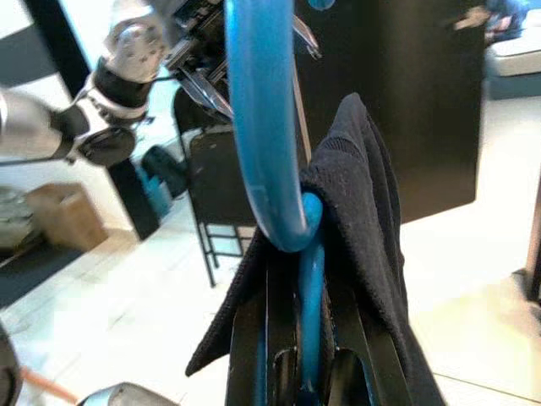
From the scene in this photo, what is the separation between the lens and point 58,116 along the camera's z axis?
344 millimetres

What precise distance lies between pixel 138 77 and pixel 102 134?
0.256ft

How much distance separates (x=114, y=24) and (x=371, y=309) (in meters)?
0.312

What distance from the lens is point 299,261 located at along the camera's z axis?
7.4 cm

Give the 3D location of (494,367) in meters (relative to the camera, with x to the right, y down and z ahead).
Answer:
(0.570, 0.430, 0.864)

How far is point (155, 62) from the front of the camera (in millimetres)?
315

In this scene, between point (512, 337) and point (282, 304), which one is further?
point (512, 337)

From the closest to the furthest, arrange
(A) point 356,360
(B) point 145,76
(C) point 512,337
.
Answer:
(A) point 356,360 < (B) point 145,76 < (C) point 512,337

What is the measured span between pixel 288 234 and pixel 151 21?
274mm

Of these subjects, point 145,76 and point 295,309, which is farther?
point 145,76

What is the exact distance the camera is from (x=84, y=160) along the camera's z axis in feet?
1.234

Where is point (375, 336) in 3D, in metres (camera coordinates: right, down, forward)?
(0.021, 0.028, 0.069)

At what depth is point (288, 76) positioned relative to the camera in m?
0.060

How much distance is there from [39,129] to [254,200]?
34.4 cm

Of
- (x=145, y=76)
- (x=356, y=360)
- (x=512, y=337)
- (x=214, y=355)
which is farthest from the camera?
(x=512, y=337)

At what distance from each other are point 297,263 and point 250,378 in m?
0.025

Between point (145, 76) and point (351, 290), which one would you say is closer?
point (351, 290)

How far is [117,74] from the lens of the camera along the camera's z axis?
327 mm

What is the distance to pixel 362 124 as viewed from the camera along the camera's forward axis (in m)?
0.167

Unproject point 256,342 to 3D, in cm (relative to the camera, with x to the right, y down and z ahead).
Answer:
(-0.3, 2.8, 6.7)

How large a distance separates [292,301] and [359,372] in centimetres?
1.8

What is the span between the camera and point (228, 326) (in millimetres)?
81

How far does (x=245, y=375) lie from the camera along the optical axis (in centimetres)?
6.2
